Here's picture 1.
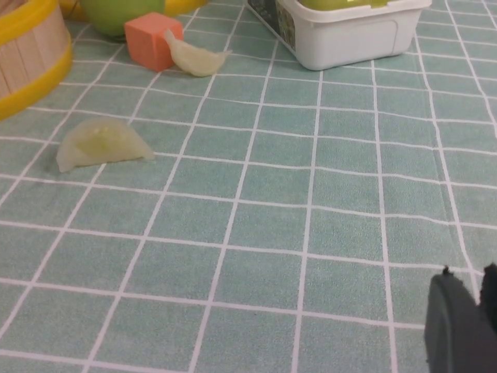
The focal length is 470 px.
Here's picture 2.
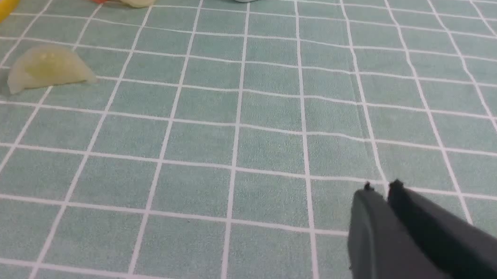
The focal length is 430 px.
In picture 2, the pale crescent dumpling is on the left.
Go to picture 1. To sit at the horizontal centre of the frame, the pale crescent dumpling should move right.
